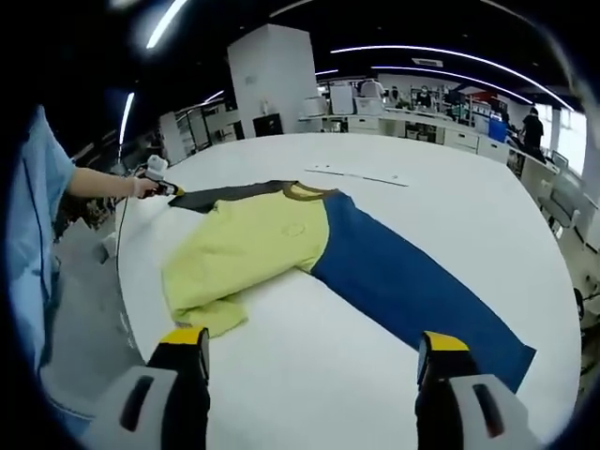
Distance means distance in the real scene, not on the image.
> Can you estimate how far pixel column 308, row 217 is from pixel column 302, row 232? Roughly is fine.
4cm
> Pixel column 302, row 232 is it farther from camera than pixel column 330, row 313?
yep
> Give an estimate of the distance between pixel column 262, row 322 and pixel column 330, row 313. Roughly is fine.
8cm
